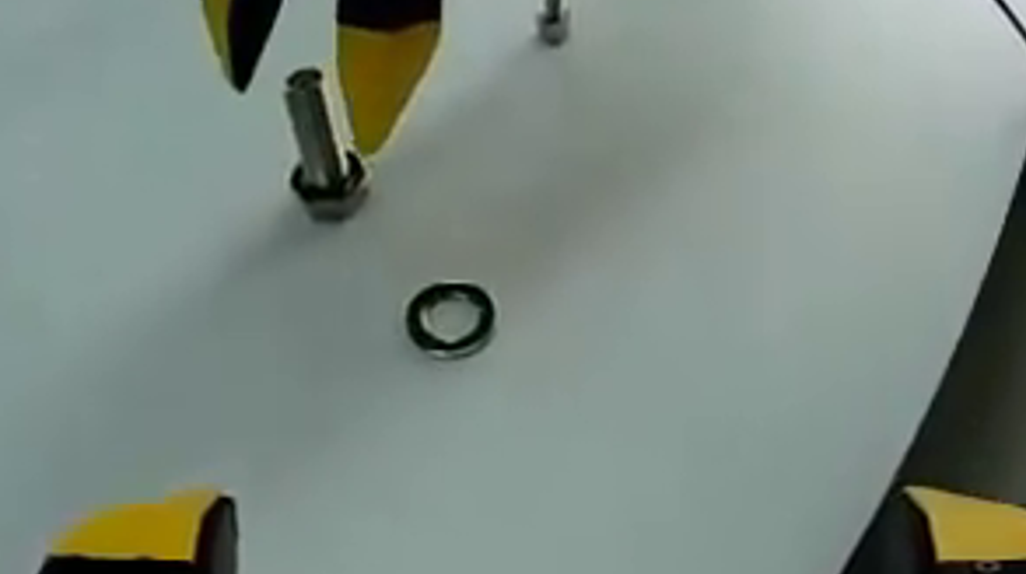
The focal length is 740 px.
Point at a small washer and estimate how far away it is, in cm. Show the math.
Position in the image: (442, 292)
Endpoints: (407, 320), (495, 320)
Size in pixels = 495 - 407 = 88 px
Physical size ≈ 3.4 cm
Depth = focal length × physical size / size in pixels = 740 × 3.4 / 88 = 28.6 cm
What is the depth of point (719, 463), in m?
0.23
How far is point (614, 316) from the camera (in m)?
0.28
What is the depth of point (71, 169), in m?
0.34
